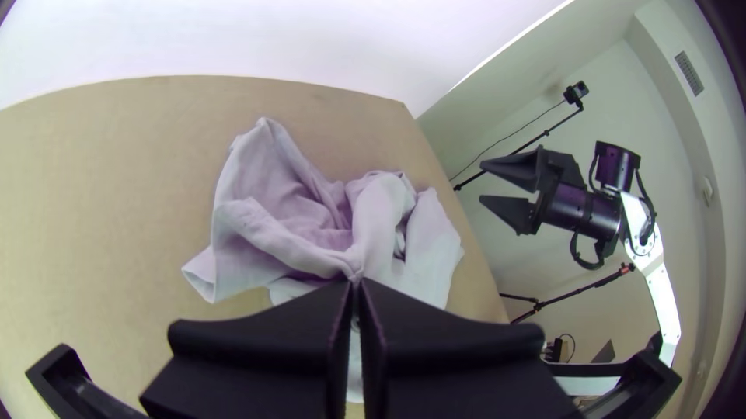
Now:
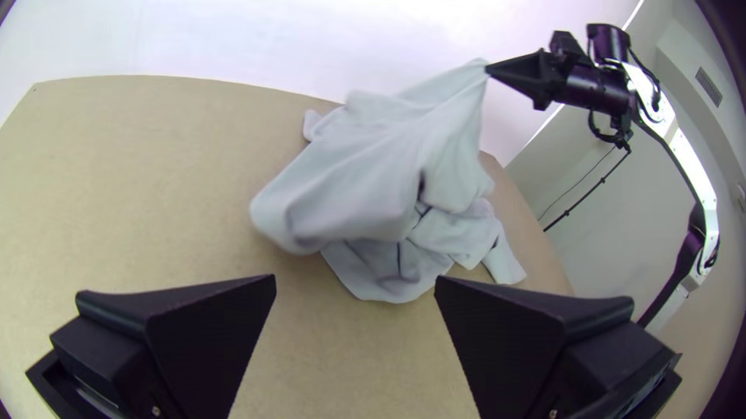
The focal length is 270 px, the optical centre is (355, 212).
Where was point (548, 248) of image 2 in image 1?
[458, 217]
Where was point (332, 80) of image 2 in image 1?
[166, 51]
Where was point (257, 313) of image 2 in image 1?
on the gripper
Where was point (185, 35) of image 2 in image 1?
out of view
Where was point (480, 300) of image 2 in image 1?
on the gripper
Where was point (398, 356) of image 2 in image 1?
hidden
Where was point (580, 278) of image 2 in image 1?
hidden
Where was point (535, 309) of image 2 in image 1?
on the gripper
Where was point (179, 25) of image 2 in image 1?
out of view
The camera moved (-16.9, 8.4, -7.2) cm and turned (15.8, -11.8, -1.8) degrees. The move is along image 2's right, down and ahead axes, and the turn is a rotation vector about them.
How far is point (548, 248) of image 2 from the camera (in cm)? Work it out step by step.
In image 1: (458, 217)
Lens distortion: too large to triangulate
Depth by eye ~ 60.9 cm
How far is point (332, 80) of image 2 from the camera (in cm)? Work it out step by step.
In image 1: (166, 51)
Lens distortion: too large to triangulate
Depth by eye ~ 45.3 cm
